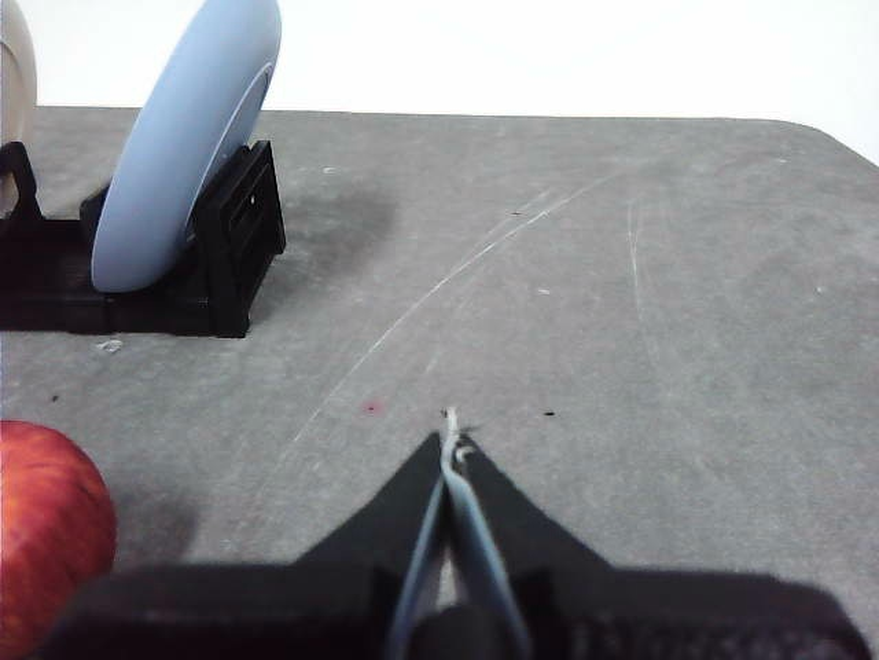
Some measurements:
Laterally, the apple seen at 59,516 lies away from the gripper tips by 116 mm left.
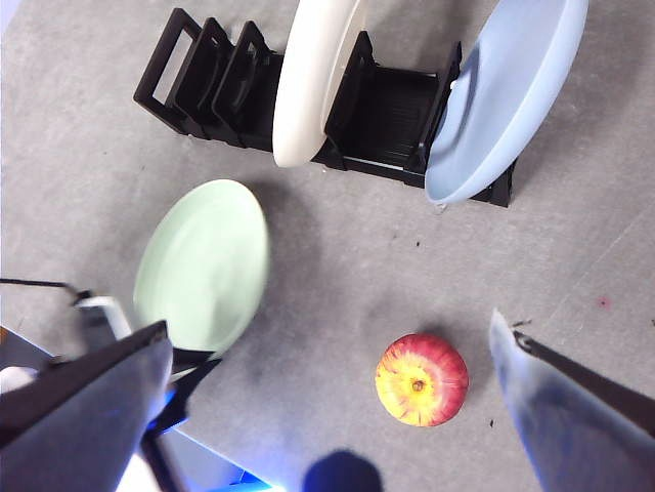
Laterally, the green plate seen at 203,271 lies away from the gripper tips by 145 mm left.
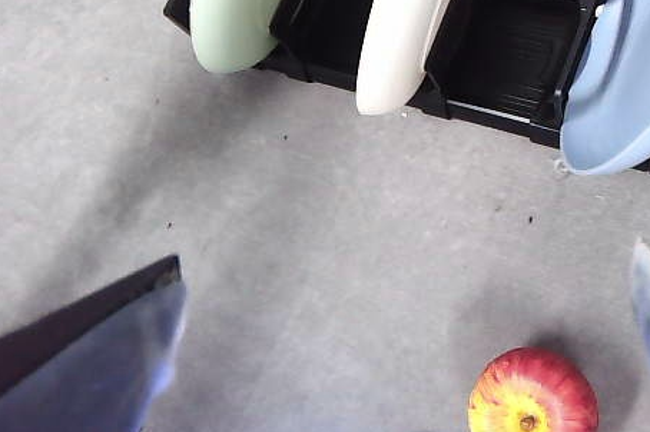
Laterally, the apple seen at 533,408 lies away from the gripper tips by 64 mm right.
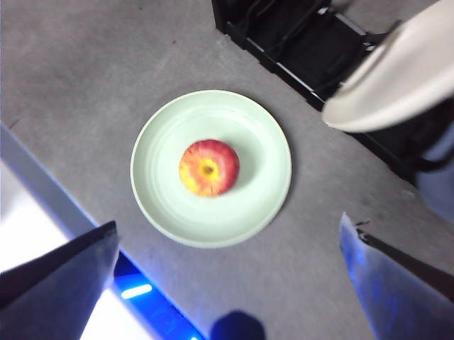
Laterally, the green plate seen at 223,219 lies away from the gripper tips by 11 mm left.
